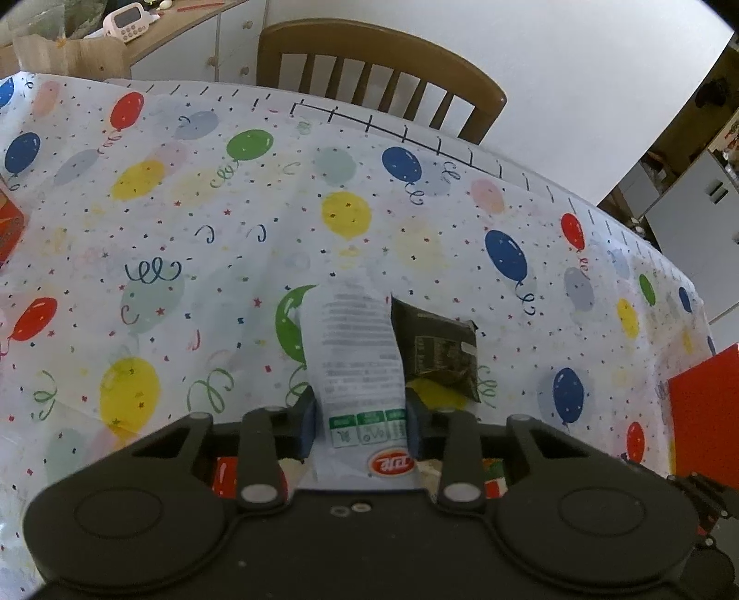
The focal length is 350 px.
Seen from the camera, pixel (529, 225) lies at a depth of 31 cm.
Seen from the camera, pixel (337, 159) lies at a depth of 28 cm.
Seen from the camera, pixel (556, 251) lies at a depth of 30 cm.
